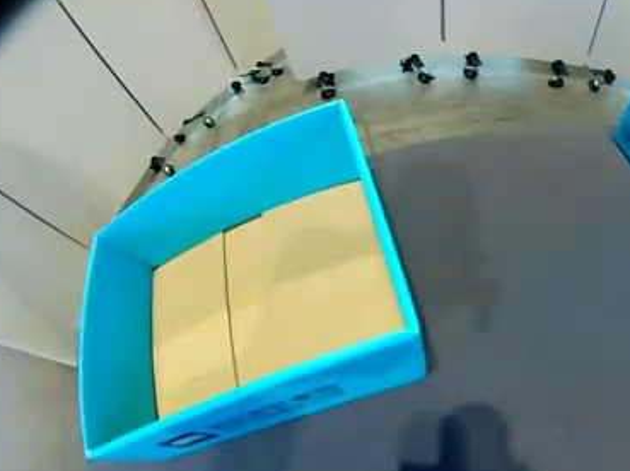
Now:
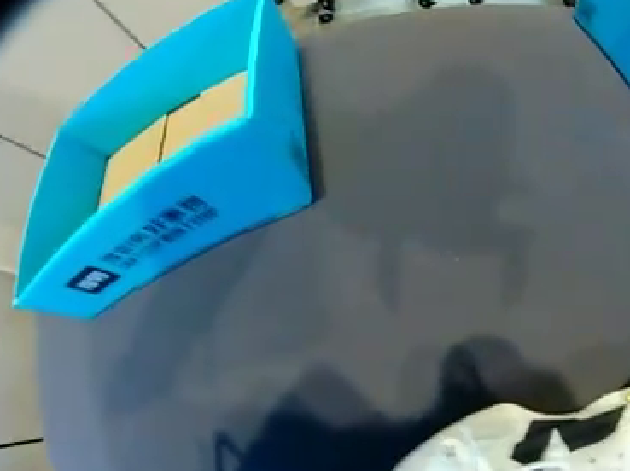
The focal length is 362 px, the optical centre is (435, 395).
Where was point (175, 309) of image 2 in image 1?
[284, 469]
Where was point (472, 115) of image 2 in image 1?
[553, 278]
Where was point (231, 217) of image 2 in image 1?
[351, 392]
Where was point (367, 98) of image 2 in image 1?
[456, 254]
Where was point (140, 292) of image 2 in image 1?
[228, 445]
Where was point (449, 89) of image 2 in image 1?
[529, 247]
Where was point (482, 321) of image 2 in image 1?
out of view
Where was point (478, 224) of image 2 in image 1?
[571, 395]
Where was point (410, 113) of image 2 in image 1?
[500, 276]
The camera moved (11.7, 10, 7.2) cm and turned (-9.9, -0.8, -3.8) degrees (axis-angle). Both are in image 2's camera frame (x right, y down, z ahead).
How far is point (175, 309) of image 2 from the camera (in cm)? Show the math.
Same point in image 1: (284, 469)
Lens distortion: too large to triangulate
Estimated depth: about 31.0 cm
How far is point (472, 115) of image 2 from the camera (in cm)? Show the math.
Same point in image 1: (553, 278)
Lens distortion: too large to triangulate
Estimated depth: about 29.2 cm
